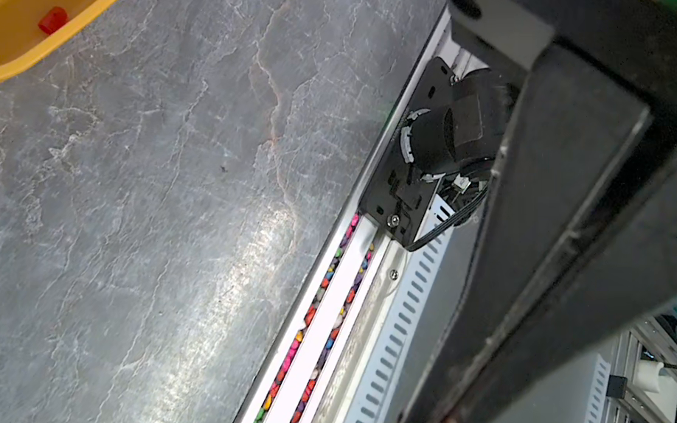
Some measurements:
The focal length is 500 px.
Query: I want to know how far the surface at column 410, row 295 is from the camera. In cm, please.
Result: I'd say 49 cm.
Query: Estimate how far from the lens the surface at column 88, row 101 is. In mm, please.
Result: About 353 mm from the camera.
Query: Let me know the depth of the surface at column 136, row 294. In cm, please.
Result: Roughly 36 cm from the viewpoint.
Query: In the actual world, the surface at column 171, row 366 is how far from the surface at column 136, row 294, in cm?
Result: It's about 5 cm.
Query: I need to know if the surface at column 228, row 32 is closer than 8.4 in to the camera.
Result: no
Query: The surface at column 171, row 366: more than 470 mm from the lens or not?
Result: no
